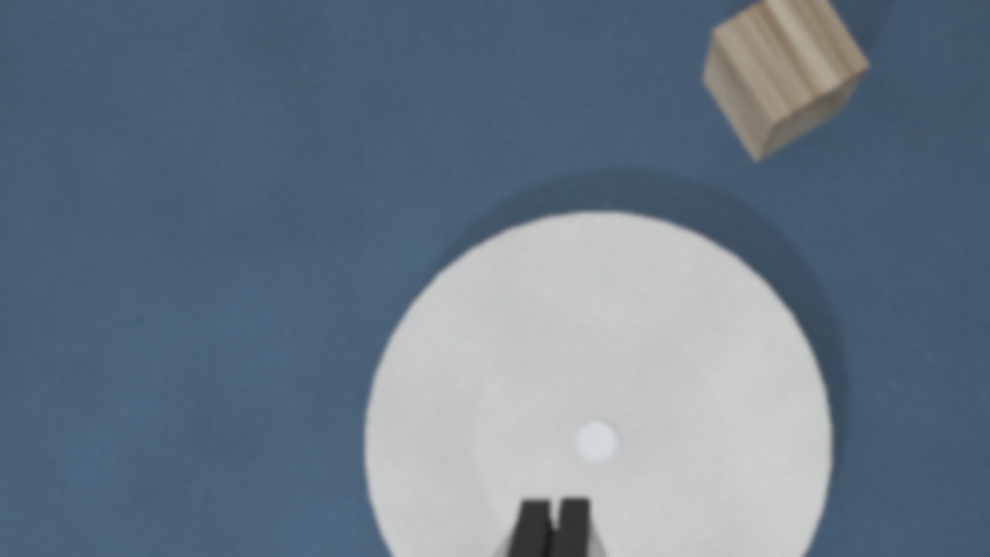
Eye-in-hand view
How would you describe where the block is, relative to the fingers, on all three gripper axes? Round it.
8 centimetres right, 10 centimetres up, 26 centimetres forward

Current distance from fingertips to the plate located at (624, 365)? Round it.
26 centimetres

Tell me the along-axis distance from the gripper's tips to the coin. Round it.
25 centimetres

